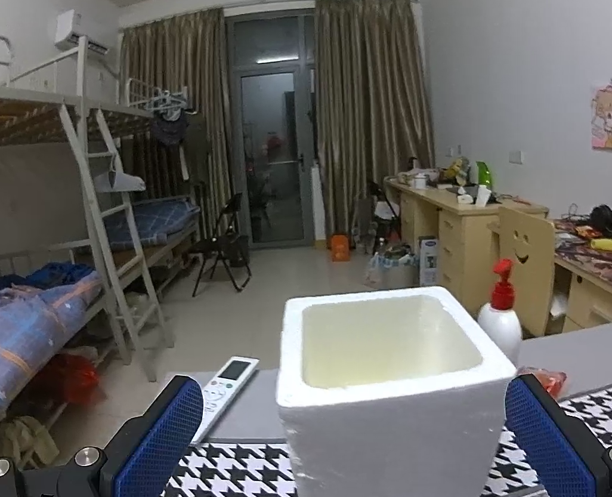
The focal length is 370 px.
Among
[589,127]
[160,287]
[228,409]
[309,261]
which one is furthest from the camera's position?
[309,261]

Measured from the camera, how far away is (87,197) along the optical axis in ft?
5.505

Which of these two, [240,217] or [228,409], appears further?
[240,217]

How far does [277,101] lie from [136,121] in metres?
1.626

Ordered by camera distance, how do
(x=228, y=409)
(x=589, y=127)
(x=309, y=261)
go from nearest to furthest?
(x=228, y=409) → (x=589, y=127) → (x=309, y=261)

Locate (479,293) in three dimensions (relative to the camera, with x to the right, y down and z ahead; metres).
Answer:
(0.934, 0.241, 1.823)

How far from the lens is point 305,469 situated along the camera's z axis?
0.784ft

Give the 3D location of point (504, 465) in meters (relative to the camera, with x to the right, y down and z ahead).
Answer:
(0.204, 0.229, 0.296)

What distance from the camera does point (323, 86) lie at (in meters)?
3.511

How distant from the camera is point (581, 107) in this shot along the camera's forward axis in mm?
1313

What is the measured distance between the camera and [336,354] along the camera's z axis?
38.6 cm

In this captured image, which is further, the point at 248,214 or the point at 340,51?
the point at 248,214

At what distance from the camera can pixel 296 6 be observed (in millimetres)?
3333

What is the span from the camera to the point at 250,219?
4.052 m

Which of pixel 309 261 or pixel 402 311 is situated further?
pixel 309 261

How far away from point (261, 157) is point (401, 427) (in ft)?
12.683

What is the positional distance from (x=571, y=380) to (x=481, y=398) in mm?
316

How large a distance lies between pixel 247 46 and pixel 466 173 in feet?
8.740

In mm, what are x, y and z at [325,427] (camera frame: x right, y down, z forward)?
(11, 120, 227)

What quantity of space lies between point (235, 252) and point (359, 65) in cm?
225.9

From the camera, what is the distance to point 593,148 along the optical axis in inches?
50.81

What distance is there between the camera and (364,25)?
3.337 m

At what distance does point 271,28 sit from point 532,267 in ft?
12.084
